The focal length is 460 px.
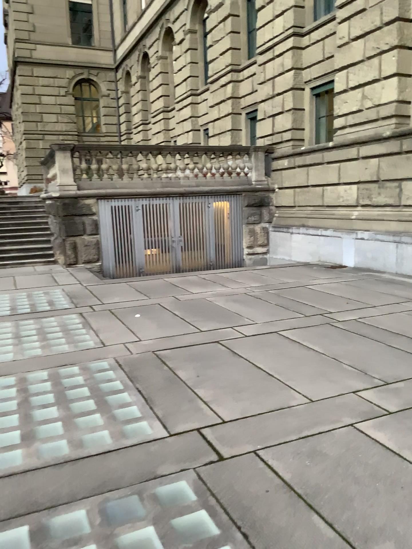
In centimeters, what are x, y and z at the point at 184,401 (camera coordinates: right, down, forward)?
(-16, 101, 347)

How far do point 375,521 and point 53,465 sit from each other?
1758 millimetres

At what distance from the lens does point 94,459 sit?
272cm

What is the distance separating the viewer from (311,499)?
229 cm

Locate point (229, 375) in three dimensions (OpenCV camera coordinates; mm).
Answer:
(213, 928, 3953)

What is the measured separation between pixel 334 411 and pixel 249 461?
0.87m

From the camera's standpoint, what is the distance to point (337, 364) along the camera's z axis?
13.5 ft

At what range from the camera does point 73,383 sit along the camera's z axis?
150 inches

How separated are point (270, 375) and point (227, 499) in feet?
5.58

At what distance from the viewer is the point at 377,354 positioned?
14.2 ft

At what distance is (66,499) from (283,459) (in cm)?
121

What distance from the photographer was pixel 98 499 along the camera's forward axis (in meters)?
2.34

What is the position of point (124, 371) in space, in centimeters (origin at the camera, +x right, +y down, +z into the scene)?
(-72, 92, 409)

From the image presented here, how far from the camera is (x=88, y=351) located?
4609 millimetres

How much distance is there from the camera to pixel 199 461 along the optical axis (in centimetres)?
267

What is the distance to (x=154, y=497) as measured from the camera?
2.35 meters
